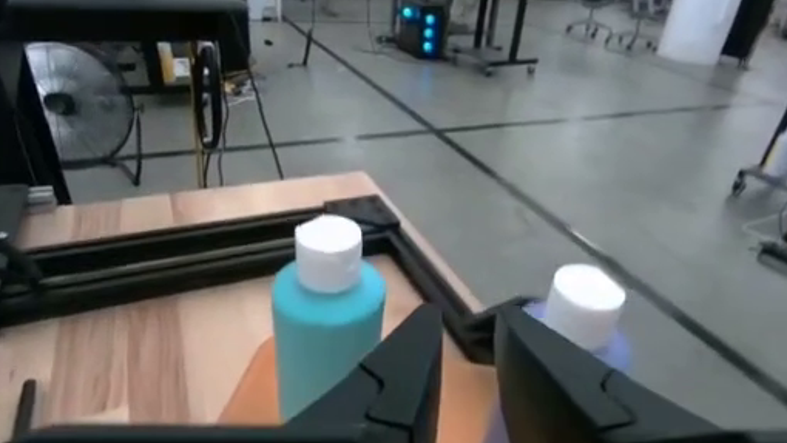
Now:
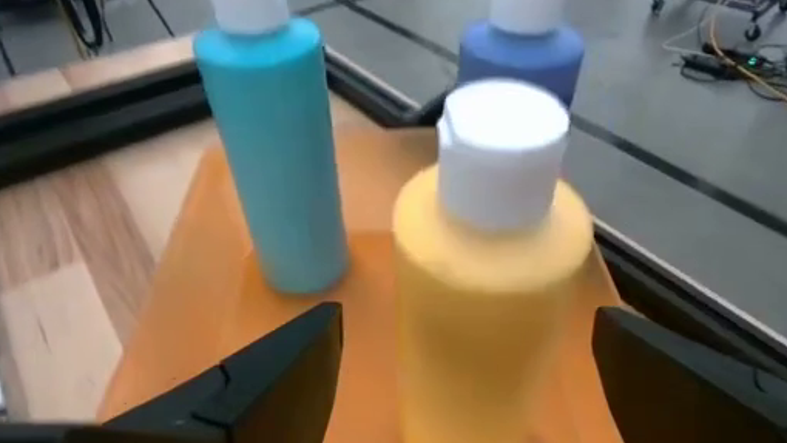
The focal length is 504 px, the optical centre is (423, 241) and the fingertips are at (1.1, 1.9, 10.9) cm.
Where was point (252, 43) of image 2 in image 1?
[320, 299]
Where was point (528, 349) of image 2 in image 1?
out of view
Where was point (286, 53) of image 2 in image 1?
[348, 313]
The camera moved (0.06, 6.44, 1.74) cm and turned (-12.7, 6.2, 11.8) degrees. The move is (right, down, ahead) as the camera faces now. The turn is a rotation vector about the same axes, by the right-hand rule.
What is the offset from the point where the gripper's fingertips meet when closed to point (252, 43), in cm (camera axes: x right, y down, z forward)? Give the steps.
In image 1: (320, 299)
Lens distortion: small
Corrected for the turn = (320, 299) rotated by (12.7, -6.2, -11.8) degrees = (266, 214)
Shift in y = 214 - 43 = 171 px
Pixels from centre = 214 - 241 = -27 px
Depth = (focal length · move down - pixels from centre · move ahead) / shift = (504 · 6.44 - (-27) · 1.74) / 171 = (3245.76 - (-46.98)) / 171 = 3292.74 / 171 = 19.3 cm
Right of the camera = (x - centre x) · depth / focal length = (252 - 423) · 19.3 / 504 = -6.5 cm
Down from the camera = (y - centre y) · depth / focal length = (43 - 241) · 19.3 / 504 = -7.6 cm
Offset = (right, down, depth) - fingertips = (-6.5, -7.6, 19.3) - (1.1, 1.9, 10.9) = (-7.6, -9.5, 8.4) cm
If I closed now, would that point be between the fingertips? no
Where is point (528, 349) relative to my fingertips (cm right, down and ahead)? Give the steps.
In image 1: out of view, so can't triangulate
Depth by eye ≈ 12.9 cm
Right of the camera = (x - centre x) · depth / focal length = (528 - 423) · 12.9 / 504 = 2.7 cm
Down from the camera = (y - centre y) · depth / focal length = (349 - 241) · 12.9 / 504 = 2.8 cm
Offset = (right, down, depth) - fingertips = (2.7, 2.8, 12.9) - (1.1, 1.9, 10.9) = (1.6, 0.9, 2.0) cm
If I closed now, would that point be between the fingertips? no
